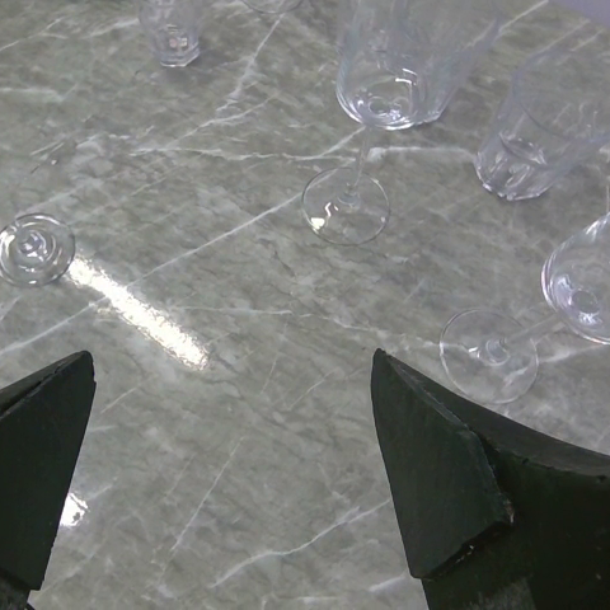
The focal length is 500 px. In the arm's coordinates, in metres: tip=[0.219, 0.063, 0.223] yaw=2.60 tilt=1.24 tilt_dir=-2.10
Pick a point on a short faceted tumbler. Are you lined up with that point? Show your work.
Short faceted tumbler: at (170, 22)
Spot straight below the gripper: (247, 438)
Offset right in the picture ≈ -0.074 m
Offset up in the picture ≈ 0.371 m
Picture right, in the arm's axes = (cos(yaw), sin(yaw)) = (cos(2.60), sin(2.60)) = (-0.857, 0.516)
Picture up, in the arm's axes = (-sin(yaw), cos(yaw)) = (-0.516, -0.857)
Move = offset right · picture right + offset up · picture up = -0.074 · (-0.857, 0.516) + 0.371 · (-0.516, -0.857) = (-0.128, -0.356) m
Target = tip + move = (0.219, 0.063) + (-0.128, -0.356) = (0.091, -0.293) m
Length of the move = √((-0.128)² + (-0.356)²) = 0.378 m
Lined up (within 0.02 m)? 0.378 ≥ 0.02, so no
